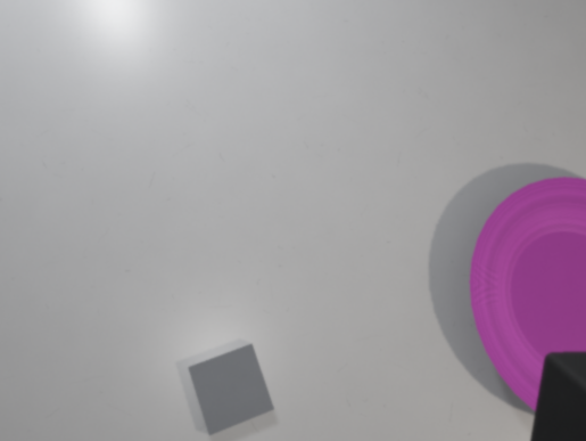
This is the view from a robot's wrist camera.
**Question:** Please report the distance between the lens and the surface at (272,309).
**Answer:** approx. 34.9 cm

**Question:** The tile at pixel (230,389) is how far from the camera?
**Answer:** approx. 32.3 cm

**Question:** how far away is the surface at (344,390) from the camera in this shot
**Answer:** approx. 34.3 cm

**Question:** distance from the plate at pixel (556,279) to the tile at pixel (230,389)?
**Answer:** approx. 29.1 cm

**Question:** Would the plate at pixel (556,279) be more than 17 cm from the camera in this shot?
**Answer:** yes

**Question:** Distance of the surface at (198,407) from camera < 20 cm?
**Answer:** no

